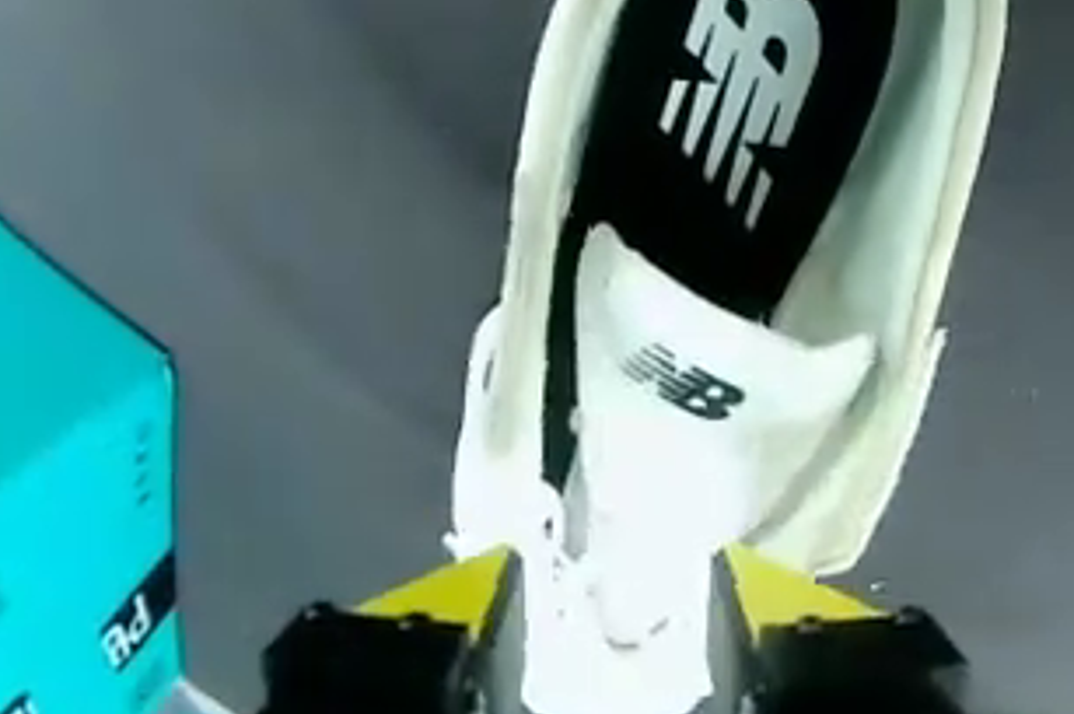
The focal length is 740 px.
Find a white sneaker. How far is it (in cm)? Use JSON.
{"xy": [704, 358], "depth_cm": 11.3}
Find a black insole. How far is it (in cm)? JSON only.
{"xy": [750, 50], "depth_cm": 15.1}
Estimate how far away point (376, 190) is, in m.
0.230
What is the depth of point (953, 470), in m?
0.223
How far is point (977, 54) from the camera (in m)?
0.106
